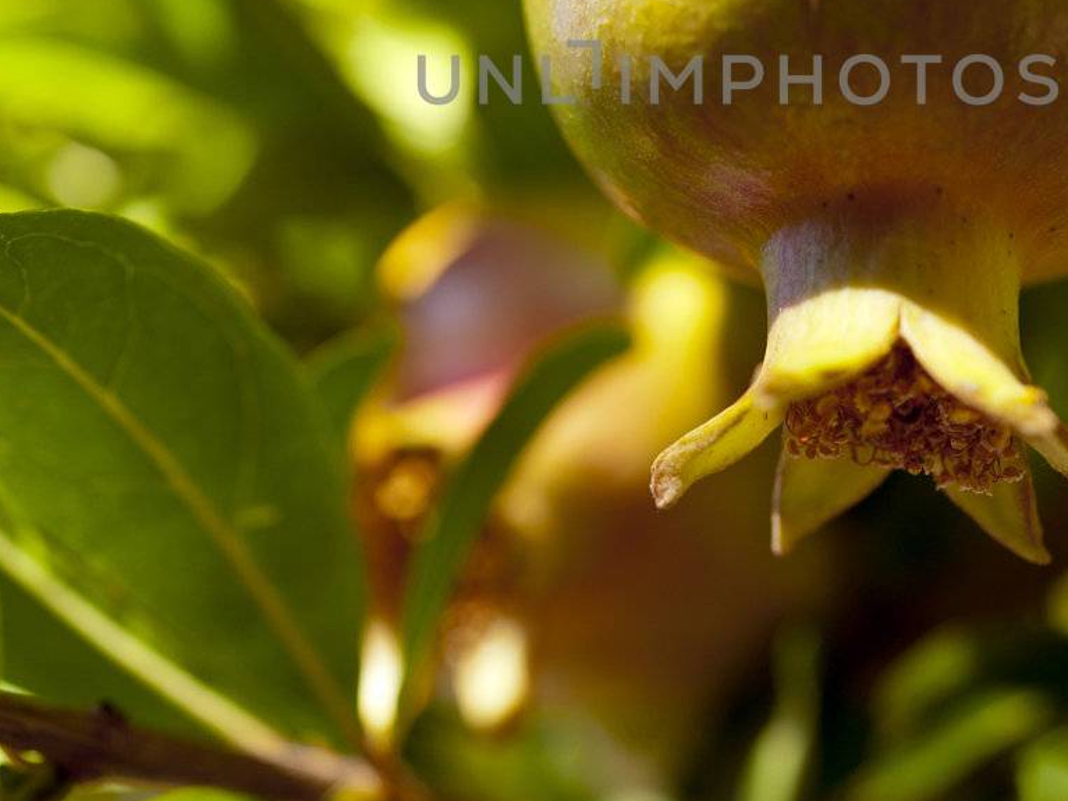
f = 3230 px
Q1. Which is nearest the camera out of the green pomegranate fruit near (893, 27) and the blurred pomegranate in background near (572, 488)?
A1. green pomegranate fruit

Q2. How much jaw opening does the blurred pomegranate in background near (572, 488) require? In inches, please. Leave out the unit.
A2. 2.9

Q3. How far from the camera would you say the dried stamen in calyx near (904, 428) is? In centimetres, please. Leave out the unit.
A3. 29.1

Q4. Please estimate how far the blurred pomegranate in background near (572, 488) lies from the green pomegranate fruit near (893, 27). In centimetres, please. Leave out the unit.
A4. 14.3

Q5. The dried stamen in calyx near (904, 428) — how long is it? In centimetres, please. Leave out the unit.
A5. 2.1

